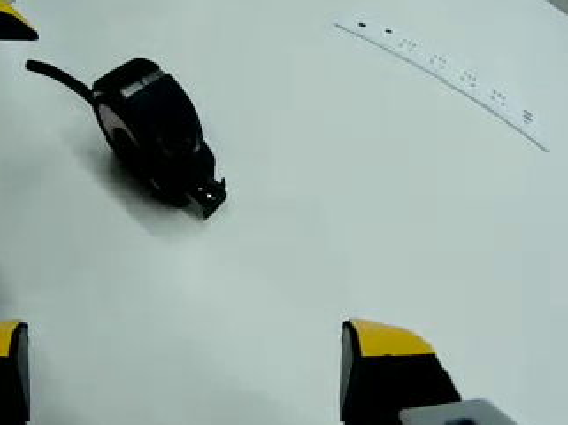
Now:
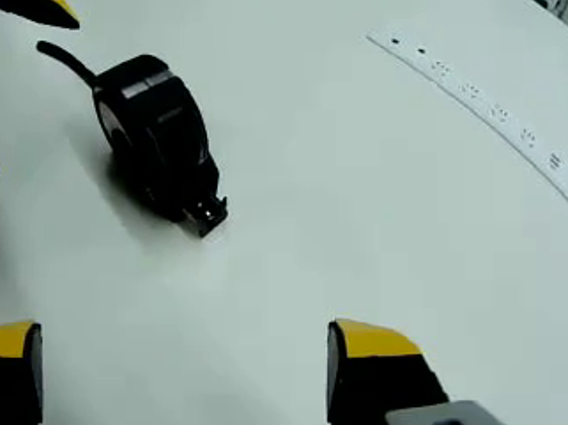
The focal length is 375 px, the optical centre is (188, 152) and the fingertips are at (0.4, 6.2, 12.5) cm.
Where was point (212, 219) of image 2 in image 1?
[214, 200]
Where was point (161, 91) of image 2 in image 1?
[156, 88]
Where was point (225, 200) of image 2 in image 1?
[223, 182]
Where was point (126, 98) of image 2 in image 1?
[125, 97]
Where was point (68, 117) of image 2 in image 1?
[68, 125]
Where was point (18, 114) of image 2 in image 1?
[18, 129]
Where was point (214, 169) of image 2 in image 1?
[210, 154]
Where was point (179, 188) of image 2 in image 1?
[180, 177]
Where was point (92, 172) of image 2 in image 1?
[94, 172]
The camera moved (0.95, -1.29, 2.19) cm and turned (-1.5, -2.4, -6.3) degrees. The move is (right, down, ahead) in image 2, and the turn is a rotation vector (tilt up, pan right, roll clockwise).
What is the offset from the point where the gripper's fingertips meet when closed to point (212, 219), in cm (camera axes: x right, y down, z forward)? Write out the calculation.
In image 1: (214, 200)
Lens distortion: small
With the camera's turn undone = (214, 200) rotated by (1.5, 2.4, 6.3) degrees = (225, 194)
Disparity in y = 194 − 219 = -25 px
Pixels from centre = 194 − 152 = 42 px
Depth = (focal length × move down − pixels from centre × move ahead) ÷ disparity = (375 × (-1.29) − 42 × 2.19) ÷ (-25) = (-483.75 − 91.98) ÷ (-25) = -575.73 ÷ (-25) = 23.0 cm
Right of the camera = (x − centre x) × depth ÷ focal length = (212 − 188) × 23.0 ÷ 375 = 1.5 cm
Down from the camera = (y − centre y) × depth ÷ focal length = (219 − 152) × 23.0 ÷ 375 = 4.1 cm
From the fingertips = (right, down, depth) − fingertips = (1.5, 4.1, 23.0) − (0.4, 6.2, 12.5) = (1.1, -2.1, 10.5) cm
Would closing now pinch that exact spot? no
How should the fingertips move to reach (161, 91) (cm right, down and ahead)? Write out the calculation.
In image 1: (156, 88)
Lens distortion: small
With the camera's turn undone = (156, 88) rotated by (1.5, 2.4, 6.3) degrees = (179, 76)
Disparity in x = 179 − 161 = 18 px
Pixels from centre = 179 − 188 = -9 px
Depth = (focal length × move right − pixels from centre × move ahead) ÷ disparity = (375 × 0.95 − (-9) × 2.19) ÷ 18 = (356.25 − (-19.71)) ÷ 18 = 375.96 ÷ 18 = 20.9 cm
Right of the camera = (x − centre x) × depth ÷ focal length = (161 − 188) × 20.9 ÷ 375 = -1.5 cm
Down from the camera = (y − centre y) × depth ÷ focal length = (91 − 152) × 20.9 ÷ 375 = -3.4 cm
From the fingertips = (right, down, depth) − fingertips = (-1.5, -3.4, 20.9) − (0.4, 6.2, 12.5) = (-1.9, -9.6, 8.4) cm
Would closing now pinch that exact spot? no
